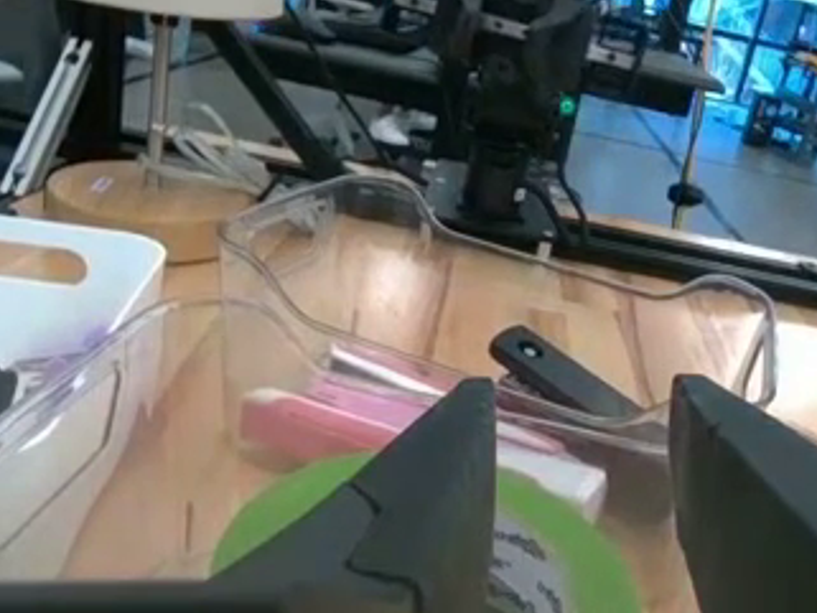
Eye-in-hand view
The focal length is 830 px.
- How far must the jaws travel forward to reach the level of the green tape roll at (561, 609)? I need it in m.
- Approx. 0.088 m.
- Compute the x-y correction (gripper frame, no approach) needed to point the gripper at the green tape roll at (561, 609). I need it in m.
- Right: 0.003 m / down: 0.116 m.
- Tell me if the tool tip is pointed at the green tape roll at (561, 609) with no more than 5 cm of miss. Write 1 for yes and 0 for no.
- 0
